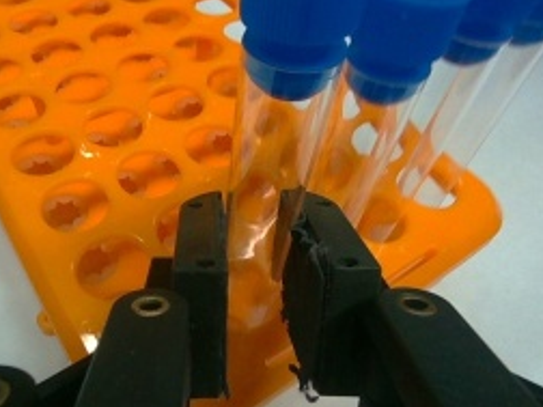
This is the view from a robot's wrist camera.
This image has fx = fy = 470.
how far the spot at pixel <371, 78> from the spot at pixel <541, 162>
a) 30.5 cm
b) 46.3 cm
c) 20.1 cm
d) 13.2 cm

c)

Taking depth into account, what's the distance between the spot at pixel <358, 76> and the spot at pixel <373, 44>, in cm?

0.6 cm

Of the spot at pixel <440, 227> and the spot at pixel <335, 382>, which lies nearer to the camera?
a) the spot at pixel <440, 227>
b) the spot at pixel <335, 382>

b)

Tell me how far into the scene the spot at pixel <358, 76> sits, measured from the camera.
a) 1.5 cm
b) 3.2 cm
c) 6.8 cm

c)

